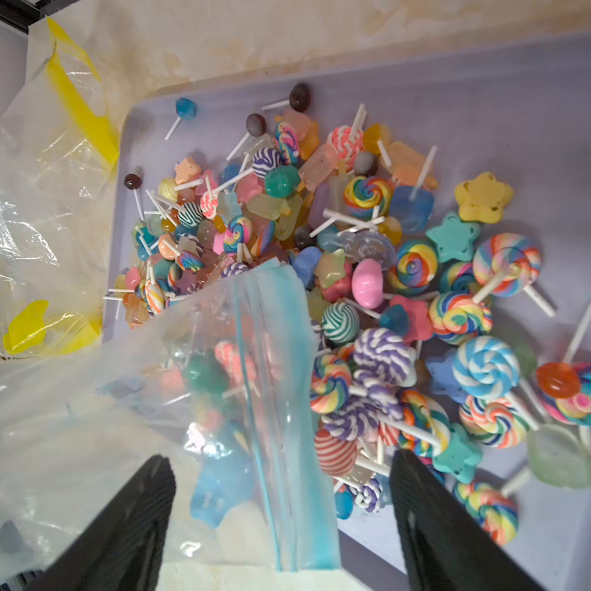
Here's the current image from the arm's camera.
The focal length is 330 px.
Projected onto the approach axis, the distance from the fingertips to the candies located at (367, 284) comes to 85 millimetres.
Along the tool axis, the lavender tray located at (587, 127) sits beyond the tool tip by 97 millimetres.
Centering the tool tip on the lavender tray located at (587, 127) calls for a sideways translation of 133 millimetres to the right.
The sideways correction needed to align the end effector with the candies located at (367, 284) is 41 millimetres to the right.
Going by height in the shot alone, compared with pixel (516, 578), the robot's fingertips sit higher.
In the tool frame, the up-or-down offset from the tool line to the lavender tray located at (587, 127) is 81 millimetres up.
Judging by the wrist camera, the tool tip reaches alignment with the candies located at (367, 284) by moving up.
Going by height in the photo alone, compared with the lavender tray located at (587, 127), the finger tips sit lower.
